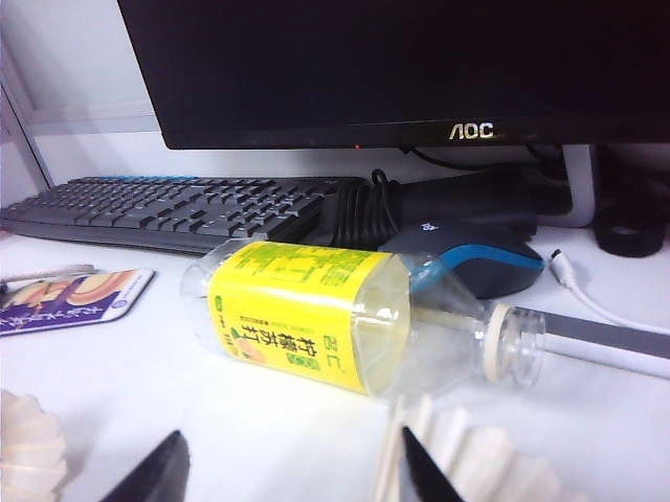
In a left-right flipped copy of this image, is the shuttlecock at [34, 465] to the left or right of the gripper?
A) right B) left
A

To centre the shuttlecock by trimming the frame, which side should I trim, right or left?
A) right B) left
A

Which of the yellow-labelled bottle at [382, 324] or the shuttlecock sits with a smaller gap to the image's lower border?
A) the shuttlecock B) the yellow-labelled bottle
A

If a marble started at the keyboard at [178, 213] and rolled straight toward the right edge of the photo, would it cross the photo's centre line?
A) yes B) no
A

Tapping the keyboard at [178, 213] on its left edge sends it which way, toward the centre or away from the centre of the image?
A) away from the centre B) toward the centre
B

